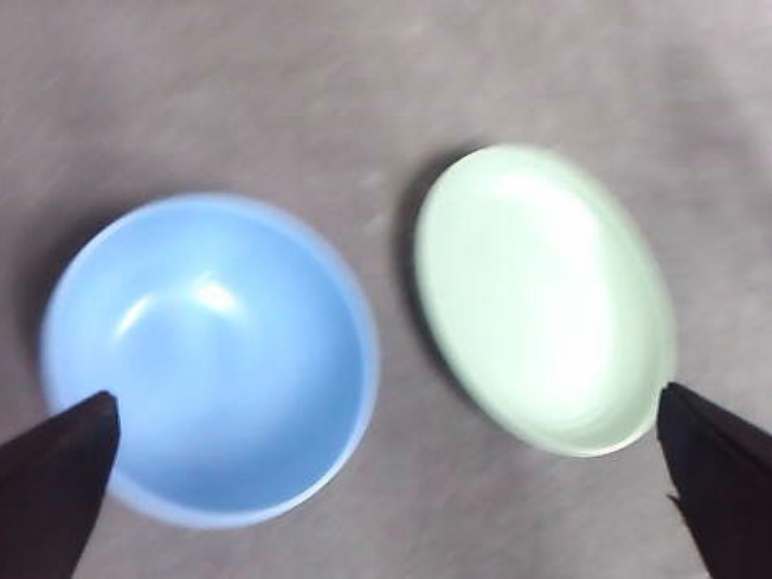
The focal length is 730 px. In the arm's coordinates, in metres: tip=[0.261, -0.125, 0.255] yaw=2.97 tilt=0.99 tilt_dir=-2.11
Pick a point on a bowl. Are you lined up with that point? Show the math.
Bowl: at (211, 357)
Going straight down, the gripper lands at: (120, 566)
Offset right in the image ≈ 0.024 m
Offset up in the image ≈ 0.091 m
Image right, in the arm's axes = (cos(yaw), sin(yaw)) = (cos(2.97), sin(2.97)) = (-0.985, 0.171)
Image up, in the arm's axes = (-sin(yaw), cos(yaw)) = (-0.171, -0.985)
Move = offset right × image right + offset up × image up = 0.024 × (-0.985, 0.171) + 0.091 × (-0.171, -0.985) = (-0.039, -0.086) m
New position = tip + move = (0.261, -0.125) + (-0.039, -0.086) = (0.222, -0.211) m
Length of the move = √((-0.039)² + (-0.086)²) = 0.094 m
Lined up (within 0.02 m)? 0.094 ≥ 0.02, so no
